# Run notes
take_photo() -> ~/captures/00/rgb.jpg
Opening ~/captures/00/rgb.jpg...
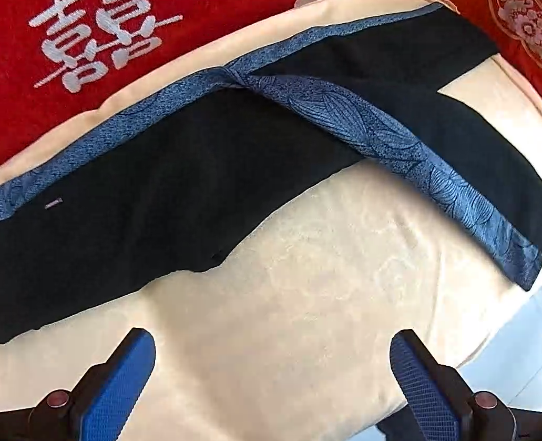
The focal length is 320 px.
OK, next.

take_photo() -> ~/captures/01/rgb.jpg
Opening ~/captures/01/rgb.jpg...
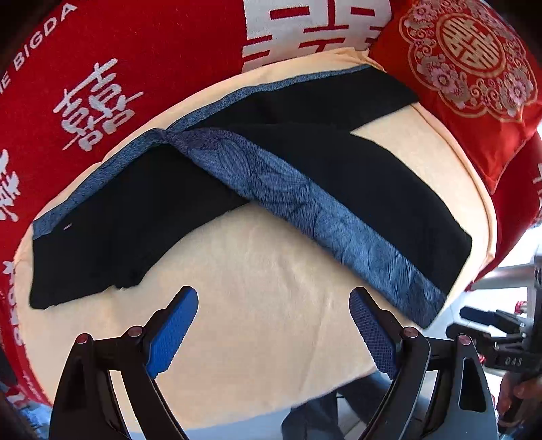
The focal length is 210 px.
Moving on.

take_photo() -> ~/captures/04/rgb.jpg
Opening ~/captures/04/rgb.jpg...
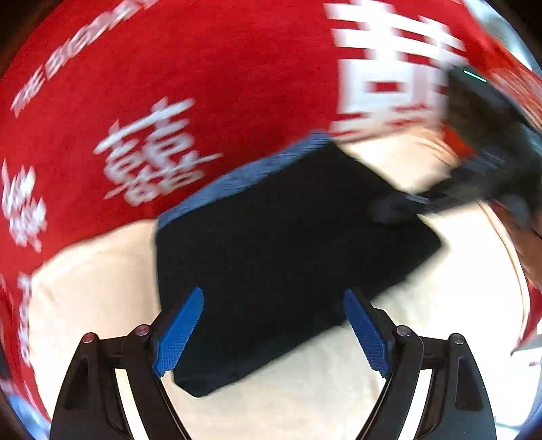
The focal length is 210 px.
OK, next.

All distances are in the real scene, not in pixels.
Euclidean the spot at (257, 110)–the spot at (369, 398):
359 millimetres.
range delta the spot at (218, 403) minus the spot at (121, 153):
-46 millimetres.
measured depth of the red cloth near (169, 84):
177 millimetres.
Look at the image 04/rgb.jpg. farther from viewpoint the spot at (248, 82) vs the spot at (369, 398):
The spot at (248, 82).
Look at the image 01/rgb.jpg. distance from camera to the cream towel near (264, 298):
203 millimetres.
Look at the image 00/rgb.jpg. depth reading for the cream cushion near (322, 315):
290 millimetres.
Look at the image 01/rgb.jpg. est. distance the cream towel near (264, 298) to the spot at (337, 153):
169 millimetres.
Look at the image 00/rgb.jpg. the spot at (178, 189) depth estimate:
312 millimetres.
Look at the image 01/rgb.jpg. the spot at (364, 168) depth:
205 millimetres.
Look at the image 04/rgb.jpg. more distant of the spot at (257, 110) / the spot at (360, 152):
The spot at (360, 152).
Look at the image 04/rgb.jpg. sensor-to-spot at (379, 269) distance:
169 millimetres.
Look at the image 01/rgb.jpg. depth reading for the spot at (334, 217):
191 millimetres.
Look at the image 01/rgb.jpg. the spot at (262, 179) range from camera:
197 millimetres.
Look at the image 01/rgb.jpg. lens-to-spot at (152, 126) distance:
283 millimetres.
